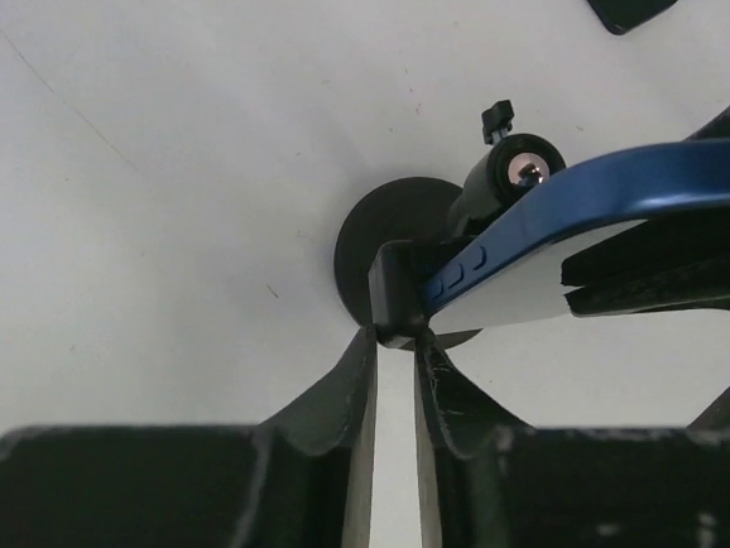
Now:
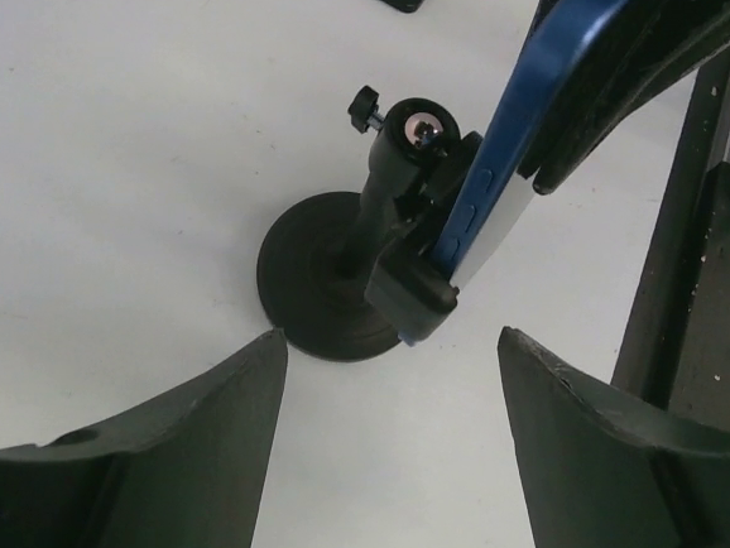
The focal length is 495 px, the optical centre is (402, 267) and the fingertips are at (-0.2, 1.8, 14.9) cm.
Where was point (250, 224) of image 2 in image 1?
[362, 175]
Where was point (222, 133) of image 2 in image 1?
[379, 76]
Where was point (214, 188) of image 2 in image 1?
[346, 126]
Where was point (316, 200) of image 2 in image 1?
[429, 182]
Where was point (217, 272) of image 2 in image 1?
[313, 205]
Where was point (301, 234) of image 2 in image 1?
[398, 208]
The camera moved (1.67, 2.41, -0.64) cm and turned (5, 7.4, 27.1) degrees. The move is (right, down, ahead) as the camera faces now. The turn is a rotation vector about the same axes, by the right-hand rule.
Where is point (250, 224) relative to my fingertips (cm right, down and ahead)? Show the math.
Match in image 1: (362, 175)
Lens distortion: small
Without the rotation = (362, 175) rotated by (-5, -7.4, -27.1) degrees = (271, 259)
Disparity in y = 259 − 224 = 35 px
Pixels from centre = 259 − 267 = -8 px
Depth = (focal length × move down − pixels from centre × move ahead) / disparity = (495 × 2.41 − (-8) × (-0.64)) / 35 = (1192.95 − 5.12) / 35 = 1187.83 / 35 = 33.9 cm
Right of the camera = (x − centre x) × depth / focal length = (250 − 402) × 33.9 / 495 = -10.4 cm
Down from the camera = (y − centre y) × depth / focal length = (224 − 267) × 33.9 / 495 = -2.9 cm
Offset = (right, down, depth) − fingertips = (-10.4, -2.9, 33.9) − (-0.2, 1.8, 14.9) = (-10.2, -4.7, 19.0) cm
Between the fingers? no
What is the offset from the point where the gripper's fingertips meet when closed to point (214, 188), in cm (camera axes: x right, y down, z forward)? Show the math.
Match in image 1: (346, 126)
Lens distortion: small
Without the rotation = (346, 126) rotated by (-5, -7.4, -27.1) degrees = (234, 223)
Disparity in y = 223 − 188 = 35 px
Pixels from centre = 223 − 267 = -44 px
Depth = (focal length × move down − pixels from centre × move ahead) / disparity = (495 × 2.41 − (-44) × (-0.64)) / 35 = (1192.95 − 28.16) / 35 = 1164.79 / 35 = 33.3 cm
Right of the camera = (x − centre x) × depth / focal length = (214 − 402) × 33.3 / 495 = -12.6 cm
Down from the camera = (y − centre y) × depth / focal length = (188 − 267) × 33.3 / 495 = -5.3 cm
Offset = (right, down, depth) − fingertips = (-12.6, -5.3, 33.3) − (-0.2, 1.8, 14.9) = (-12.4, -7.1, 18.4) cm
Between the fingers? no
